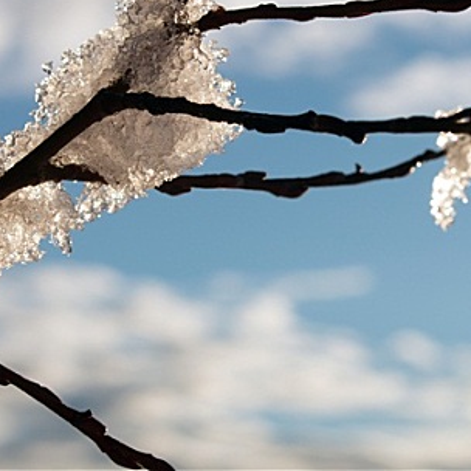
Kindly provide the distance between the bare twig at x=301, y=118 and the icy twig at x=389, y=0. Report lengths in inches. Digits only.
1.9
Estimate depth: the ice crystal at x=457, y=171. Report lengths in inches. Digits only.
14.7
